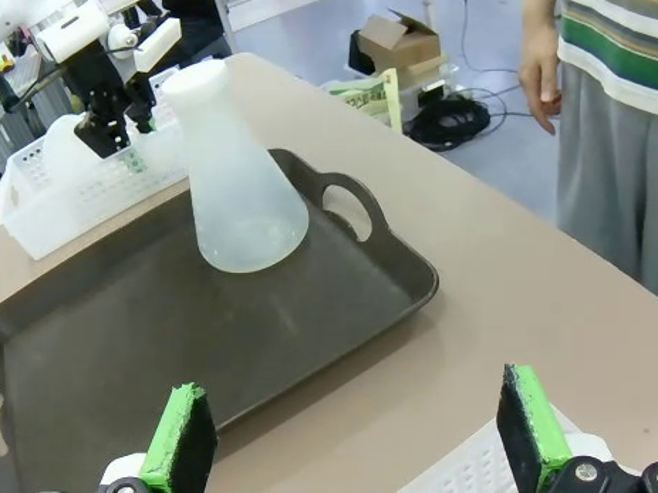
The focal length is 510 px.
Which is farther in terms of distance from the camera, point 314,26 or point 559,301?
point 314,26

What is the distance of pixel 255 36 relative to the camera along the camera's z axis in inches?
147.81

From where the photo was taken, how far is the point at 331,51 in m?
3.116

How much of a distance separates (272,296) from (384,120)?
5.596 ft

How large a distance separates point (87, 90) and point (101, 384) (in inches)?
12.43

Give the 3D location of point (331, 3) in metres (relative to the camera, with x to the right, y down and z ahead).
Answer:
(0.011, -2.019, 3.965)

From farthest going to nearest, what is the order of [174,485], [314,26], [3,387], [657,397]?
[314,26]
[3,387]
[657,397]
[174,485]

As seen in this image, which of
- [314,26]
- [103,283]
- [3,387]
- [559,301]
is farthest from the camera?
[314,26]

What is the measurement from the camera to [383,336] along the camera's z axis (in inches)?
13.54

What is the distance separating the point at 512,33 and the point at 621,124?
2.661m

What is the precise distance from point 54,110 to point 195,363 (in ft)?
7.431

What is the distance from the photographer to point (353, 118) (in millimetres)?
623

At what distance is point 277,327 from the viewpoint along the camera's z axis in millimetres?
397

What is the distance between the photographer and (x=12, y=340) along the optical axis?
0.464 meters

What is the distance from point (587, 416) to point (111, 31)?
1.781ft

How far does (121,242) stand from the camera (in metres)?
0.509

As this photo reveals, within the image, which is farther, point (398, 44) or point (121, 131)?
point (398, 44)

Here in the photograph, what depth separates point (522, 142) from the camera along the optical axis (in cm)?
199.3

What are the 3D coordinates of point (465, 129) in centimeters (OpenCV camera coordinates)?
(57.0, -49.4, 208.5)

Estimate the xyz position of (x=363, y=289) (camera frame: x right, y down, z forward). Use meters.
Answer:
(0.027, 0.034, 0.407)

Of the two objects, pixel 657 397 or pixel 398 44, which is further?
pixel 398 44

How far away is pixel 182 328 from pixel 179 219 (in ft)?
0.483

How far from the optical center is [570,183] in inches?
27.30
